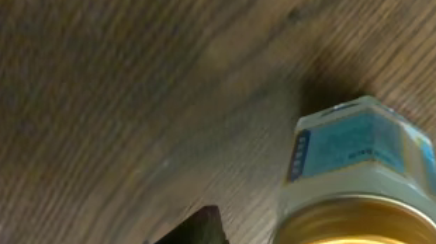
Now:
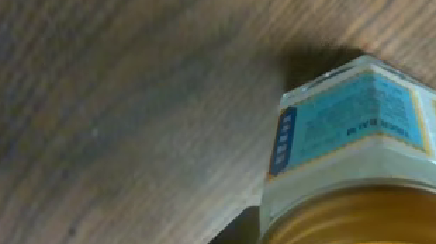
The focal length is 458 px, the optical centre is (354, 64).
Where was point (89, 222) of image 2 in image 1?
[160, 235]
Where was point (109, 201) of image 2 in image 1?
[175, 218]
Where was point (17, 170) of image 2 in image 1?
[107, 194]
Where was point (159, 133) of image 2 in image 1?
[214, 165]
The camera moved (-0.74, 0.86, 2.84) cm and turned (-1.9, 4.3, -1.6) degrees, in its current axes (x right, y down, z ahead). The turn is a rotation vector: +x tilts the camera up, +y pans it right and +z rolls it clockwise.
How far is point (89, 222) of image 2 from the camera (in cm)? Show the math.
In image 1: (160, 235)
Lens distortion: small
With the camera's turn undone = (160, 235) rotated by (1.9, -4.3, 1.6) degrees = (116, 218)
Disparity in x = 116 − 89 = 27 px
Pixels from centre = 116 − 354 = -238 px
Depth = (focal length × move right − pixels from centre × move ahead) / disparity = (458 × (-0.74) − (-238) × 2.84) / 27 = (-338.92 − (-675.92)) / 27 = 337 / 27 = 12.5 cm
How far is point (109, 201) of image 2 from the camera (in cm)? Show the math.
In image 1: (175, 218)
Lens distortion: small
With the camera's turn undone = (175, 218) rotated by (1.9, -4.3, 1.6) degrees = (132, 200)
Disparity in x = 132 − 109 = 23 px
Pixels from centre = 132 − 354 = -222 px
Depth = (focal length × move right − pixels from centre × move ahead) / disparity = (458 × (-0.74) − (-222) × 2.84) / 23 = (-338.92 − (-630.48)) / 23 = 291.56 / 23 = 12.7 cm
